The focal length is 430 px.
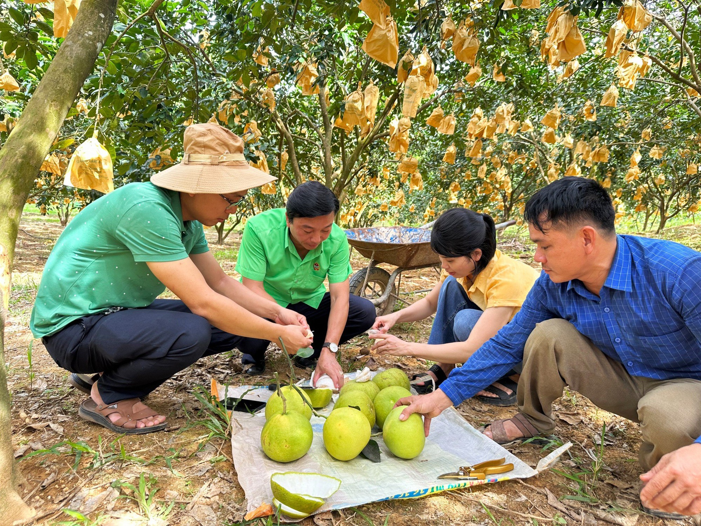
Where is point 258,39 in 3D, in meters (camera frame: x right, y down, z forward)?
(-0.66, -1.61, 3.10)

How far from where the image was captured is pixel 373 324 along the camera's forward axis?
324 centimetres

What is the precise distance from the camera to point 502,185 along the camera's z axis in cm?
1004

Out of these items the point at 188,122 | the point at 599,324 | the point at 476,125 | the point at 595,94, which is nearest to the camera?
the point at 599,324

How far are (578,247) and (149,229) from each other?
6.01 feet

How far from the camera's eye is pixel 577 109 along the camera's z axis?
22.6ft

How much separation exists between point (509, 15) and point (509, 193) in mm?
12047

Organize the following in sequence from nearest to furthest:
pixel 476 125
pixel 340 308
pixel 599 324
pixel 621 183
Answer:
pixel 599 324, pixel 340 308, pixel 476 125, pixel 621 183

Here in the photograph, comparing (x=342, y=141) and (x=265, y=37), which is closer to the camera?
(x=265, y=37)

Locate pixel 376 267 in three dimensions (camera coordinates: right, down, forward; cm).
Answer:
(28, 5, 462)

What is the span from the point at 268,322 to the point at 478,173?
8.41 m

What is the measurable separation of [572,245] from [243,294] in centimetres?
181

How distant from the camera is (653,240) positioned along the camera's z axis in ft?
6.17

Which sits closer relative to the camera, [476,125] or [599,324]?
[599,324]

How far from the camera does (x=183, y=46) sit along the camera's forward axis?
9.02 ft

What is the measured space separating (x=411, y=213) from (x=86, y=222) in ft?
72.9

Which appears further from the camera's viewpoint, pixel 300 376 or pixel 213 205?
pixel 300 376

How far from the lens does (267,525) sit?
152 cm

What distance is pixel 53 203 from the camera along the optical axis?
1574 centimetres

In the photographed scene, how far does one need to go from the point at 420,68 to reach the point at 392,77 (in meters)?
0.85

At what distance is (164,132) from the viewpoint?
11.2ft

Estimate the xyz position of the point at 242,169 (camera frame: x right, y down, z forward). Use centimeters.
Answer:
(-56, -49, 223)

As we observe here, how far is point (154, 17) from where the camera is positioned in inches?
89.7
